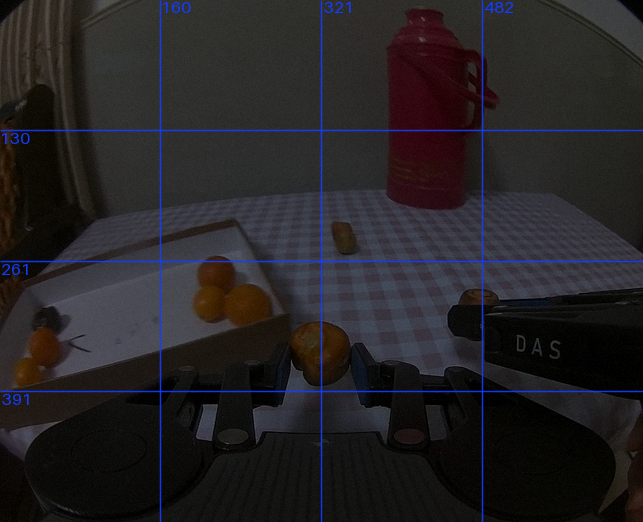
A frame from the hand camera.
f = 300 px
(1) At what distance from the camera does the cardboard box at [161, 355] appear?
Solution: 0.171 metres
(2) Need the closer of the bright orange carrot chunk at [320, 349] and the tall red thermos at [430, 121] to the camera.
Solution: The bright orange carrot chunk
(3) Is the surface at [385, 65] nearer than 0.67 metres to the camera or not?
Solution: Yes
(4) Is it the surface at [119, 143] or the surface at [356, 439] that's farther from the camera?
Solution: The surface at [119, 143]
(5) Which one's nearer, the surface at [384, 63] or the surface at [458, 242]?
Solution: The surface at [458, 242]
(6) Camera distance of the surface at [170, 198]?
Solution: 0.624 metres
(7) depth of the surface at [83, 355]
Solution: 0.218 metres
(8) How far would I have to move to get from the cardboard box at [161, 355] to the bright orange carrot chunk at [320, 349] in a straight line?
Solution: 0.109 metres
